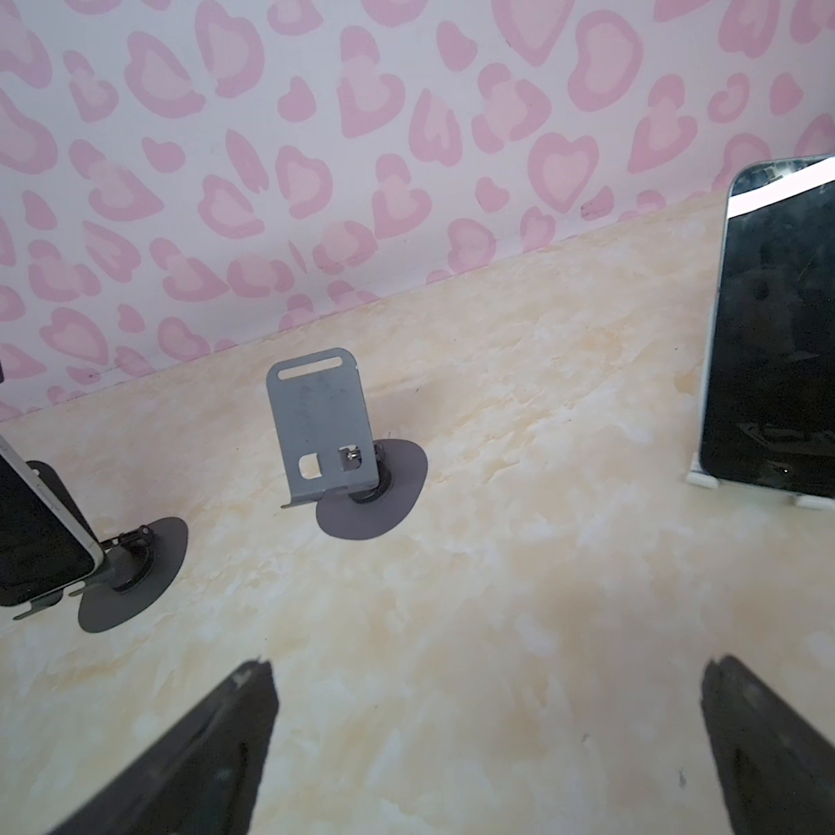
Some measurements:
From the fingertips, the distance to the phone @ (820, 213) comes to 0.23m.
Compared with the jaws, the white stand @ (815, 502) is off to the right.
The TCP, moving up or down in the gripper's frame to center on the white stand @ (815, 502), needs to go 0.05m down.
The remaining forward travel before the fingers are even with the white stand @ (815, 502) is 0.13m.
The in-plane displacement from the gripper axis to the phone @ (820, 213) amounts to 0.15m right and 0.07m up.
